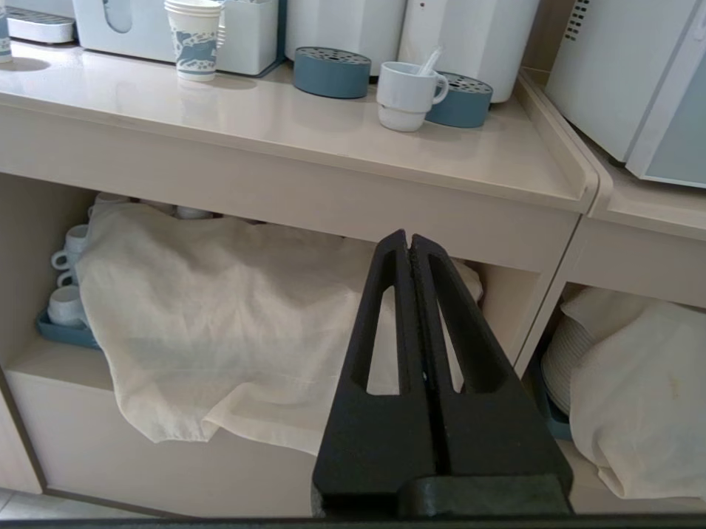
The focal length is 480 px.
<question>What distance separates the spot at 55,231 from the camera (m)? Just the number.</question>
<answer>0.904</answer>
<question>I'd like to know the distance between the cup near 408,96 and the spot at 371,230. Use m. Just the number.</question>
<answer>0.177</answer>
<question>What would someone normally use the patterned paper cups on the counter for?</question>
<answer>Holding drinks</answer>
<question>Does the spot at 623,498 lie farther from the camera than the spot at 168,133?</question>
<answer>yep</answer>
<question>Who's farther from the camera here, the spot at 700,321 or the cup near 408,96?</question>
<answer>spot at 700,321</answer>
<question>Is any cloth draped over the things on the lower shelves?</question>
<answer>Yes, pale cloth</answer>
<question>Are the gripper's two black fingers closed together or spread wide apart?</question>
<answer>The two black fingers are closed together.</answer>
